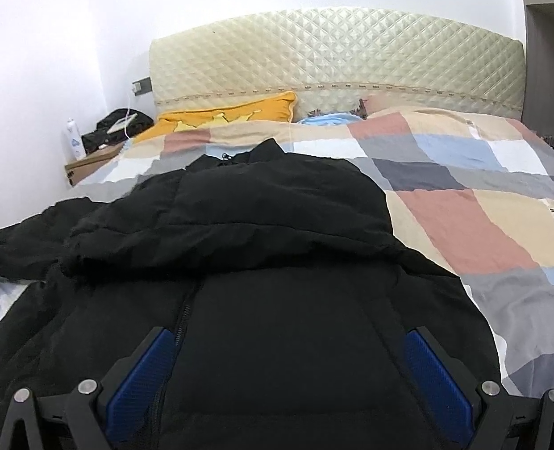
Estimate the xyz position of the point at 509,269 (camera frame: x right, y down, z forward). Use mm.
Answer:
(332, 55, 285)

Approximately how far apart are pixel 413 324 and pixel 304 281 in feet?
0.37

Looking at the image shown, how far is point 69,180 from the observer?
3.781 ft

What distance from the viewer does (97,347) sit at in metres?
0.20

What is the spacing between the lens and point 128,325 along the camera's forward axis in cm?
22.5

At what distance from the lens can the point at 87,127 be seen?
1261mm

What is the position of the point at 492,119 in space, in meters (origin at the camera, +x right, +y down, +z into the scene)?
(0.748, -0.398, 0.697)

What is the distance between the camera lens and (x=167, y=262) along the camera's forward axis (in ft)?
0.93

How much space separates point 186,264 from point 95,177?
0.79m

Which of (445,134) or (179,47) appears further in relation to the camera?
(179,47)

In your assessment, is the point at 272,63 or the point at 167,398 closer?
the point at 167,398

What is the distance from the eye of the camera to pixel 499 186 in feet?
1.61

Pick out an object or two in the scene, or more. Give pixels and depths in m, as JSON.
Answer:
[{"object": "large black padded jacket", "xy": [274, 241], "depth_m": 0.288}, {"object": "quilted cream headboard", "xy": [337, 53], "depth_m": 0.940}, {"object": "cardboard box", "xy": [91, 163], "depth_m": 1.083}, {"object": "black bag", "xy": [118, 127], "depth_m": 1.218}, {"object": "yellow pillow", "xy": [230, 116], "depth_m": 0.930}]

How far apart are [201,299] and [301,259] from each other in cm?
11.2

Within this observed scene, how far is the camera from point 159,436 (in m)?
0.13

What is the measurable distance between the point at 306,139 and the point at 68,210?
2.166ft

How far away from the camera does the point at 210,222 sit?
29.2 centimetres
